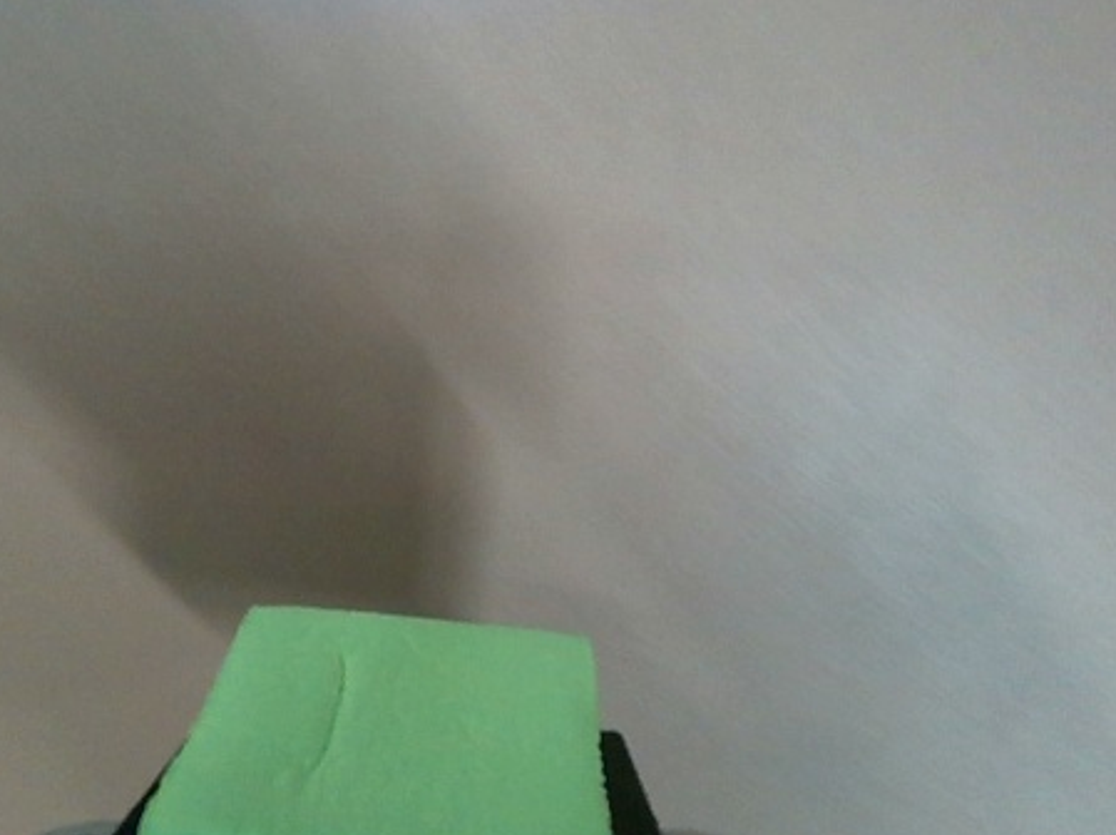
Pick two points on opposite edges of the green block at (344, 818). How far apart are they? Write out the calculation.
True size ~ 5.7 cm
Edges: (145, 818), (607, 818)
Size in pixels = 607 - 145 = 462 px
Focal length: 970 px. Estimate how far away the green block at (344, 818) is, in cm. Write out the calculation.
Distance = focal length * true size / size in pixels = 970 * 5.7 / 462 = 12.0 cm
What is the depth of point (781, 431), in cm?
20.7
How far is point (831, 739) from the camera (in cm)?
23.5
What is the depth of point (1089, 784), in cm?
23.5
